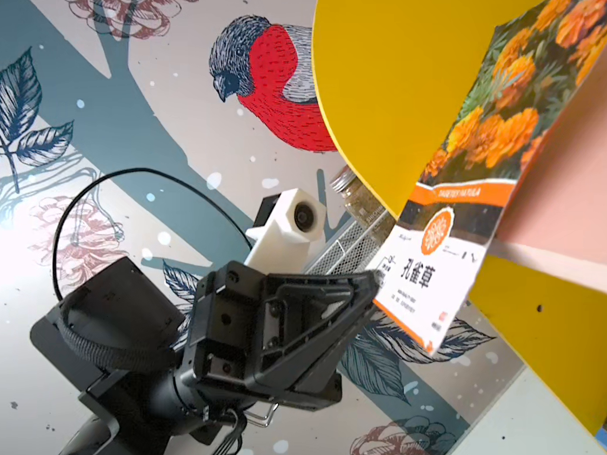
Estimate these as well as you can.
The photo places the bag at (509, 111) at a depth of 0.155 meters.
Of the two, the spot at (383, 150) and the spot at (422, 451), the one nearest the camera is the spot at (383, 150).
The camera's distance to the spot at (529, 43) comes out to 0.166 meters.
As far as I can tell, the spot at (455, 431) is 0.660 meters from the camera.
The actual distance between the spot at (383, 150) and the bag at (509, 111) is close to 0.108 meters.
The depth of the spot at (103, 67) is 0.602 meters.
From the camera's viewpoint, the farther of the spot at (152, 158) and the spot at (376, 218) is the spot at (152, 158).
